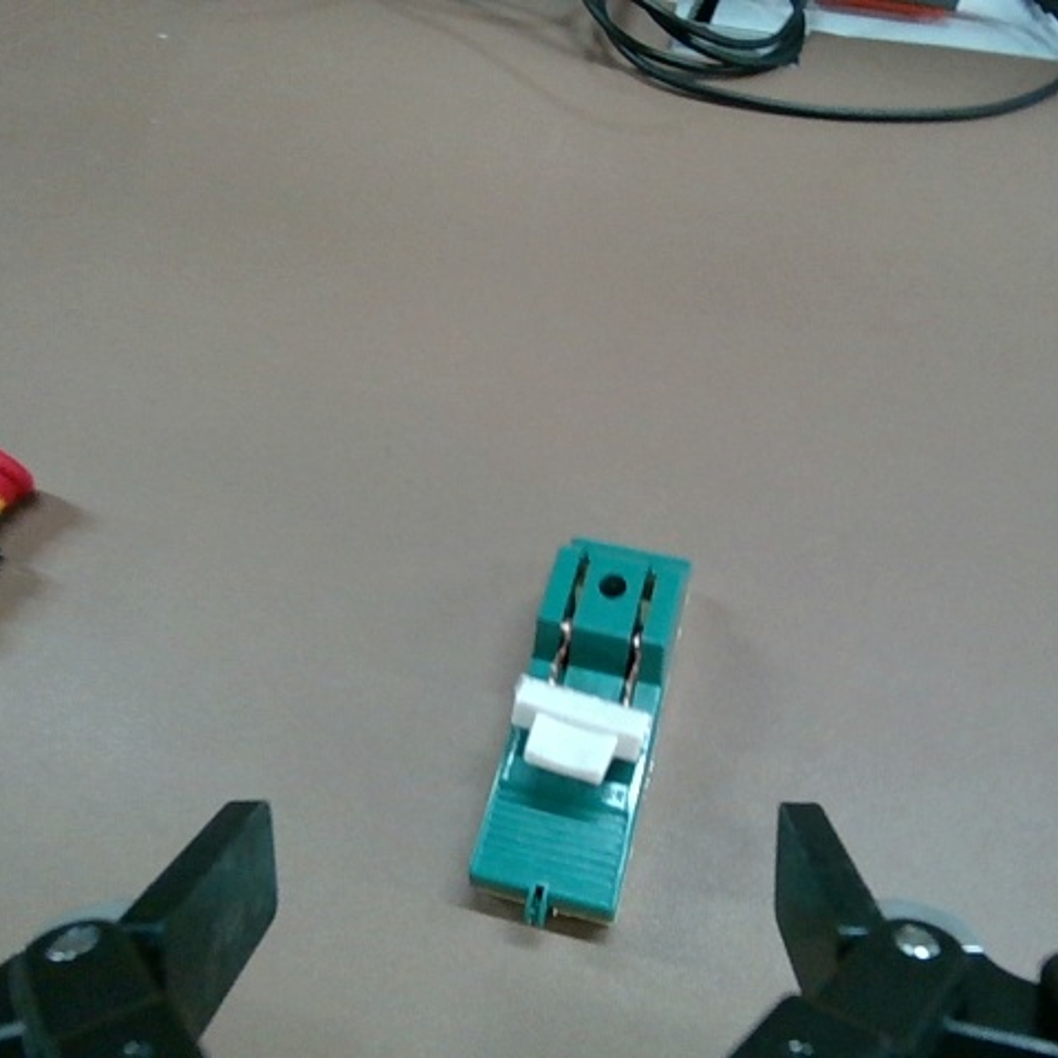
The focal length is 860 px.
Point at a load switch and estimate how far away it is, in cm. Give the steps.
Position in the image: (585, 737)
Edges: (533, 924), (628, 548)
Span in pixels = sqrt((628 - 533)^2 + (924 - 548)^2) = 388 px
Physical span: about 11.5 cm
Distance = focal length * physical span / span in pixels = 860 * 11.5 / 388 = 25.5 cm
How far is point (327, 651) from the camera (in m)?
0.308
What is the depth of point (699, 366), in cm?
37.7
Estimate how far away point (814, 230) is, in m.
0.424
